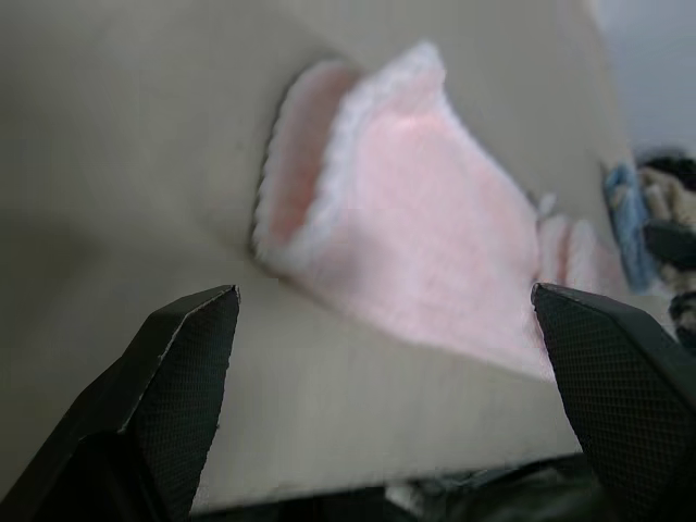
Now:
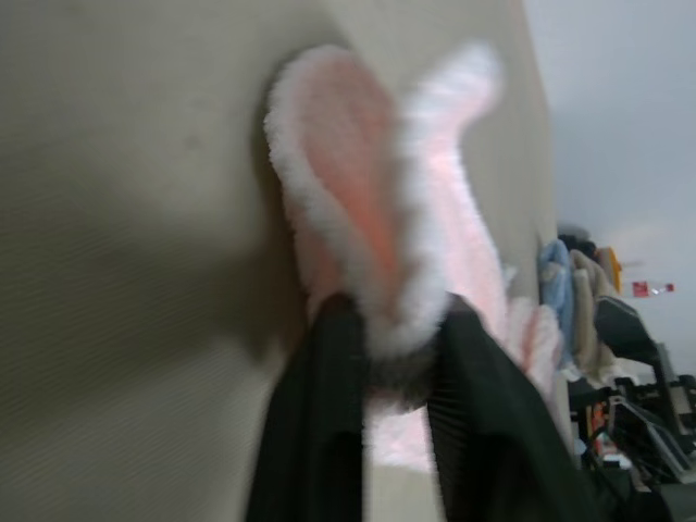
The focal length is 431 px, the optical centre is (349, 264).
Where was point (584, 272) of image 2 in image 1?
[655, 188]
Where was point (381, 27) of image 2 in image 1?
[360, 26]
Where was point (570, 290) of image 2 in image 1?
[643, 209]
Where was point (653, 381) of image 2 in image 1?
out of view
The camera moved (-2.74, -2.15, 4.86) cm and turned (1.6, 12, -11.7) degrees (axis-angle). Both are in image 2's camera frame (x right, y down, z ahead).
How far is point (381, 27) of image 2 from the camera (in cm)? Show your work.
In image 1: (360, 26)
Lens distortion: small
Corrected for the turn = (360, 26) rotated by (-1.6, -12, 11.7) degrees = (317, 38)
Shift in x = 317 - 381 = -64 px
Pixels from centre = 317 - 349 = -32 px
Depth = (focal length * move right - pixels from centre * move ahead) / shift = (431 * (-2.74) - (-32) * 4.86) / (-64) = (-1180.94 - (-155.52)) / (-64) = -1025.42 / (-64) = 16.0 cm
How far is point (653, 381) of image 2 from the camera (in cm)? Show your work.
In image 1: out of view, so can't triangulate
Estimated depth ≈ 27.6 cm
